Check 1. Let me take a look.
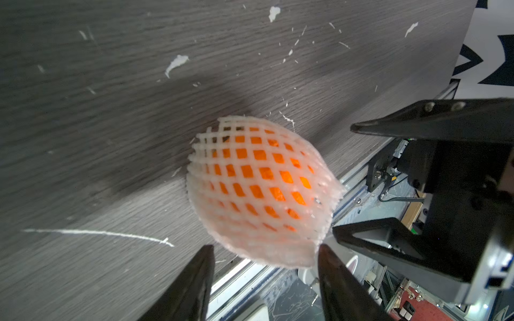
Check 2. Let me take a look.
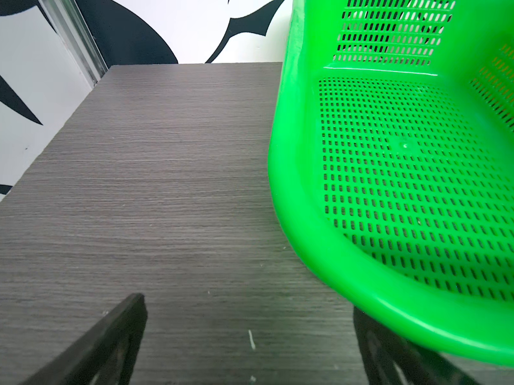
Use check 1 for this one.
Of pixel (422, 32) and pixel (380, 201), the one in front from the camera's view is pixel (422, 32).
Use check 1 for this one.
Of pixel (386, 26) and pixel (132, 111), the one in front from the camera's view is pixel (132, 111).
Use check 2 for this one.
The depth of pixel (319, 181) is 19.8 cm.
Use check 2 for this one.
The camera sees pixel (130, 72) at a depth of 35.2 cm.
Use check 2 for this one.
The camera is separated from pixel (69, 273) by 15.4 cm.
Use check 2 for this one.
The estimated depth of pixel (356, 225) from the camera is 17.6 cm.
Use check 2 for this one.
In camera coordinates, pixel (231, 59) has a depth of 37.3 cm.
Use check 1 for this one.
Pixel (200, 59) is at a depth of 10.7 cm.
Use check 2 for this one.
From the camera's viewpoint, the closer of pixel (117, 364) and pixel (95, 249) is pixel (117, 364).
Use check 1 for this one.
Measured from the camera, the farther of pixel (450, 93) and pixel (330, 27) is pixel (450, 93).
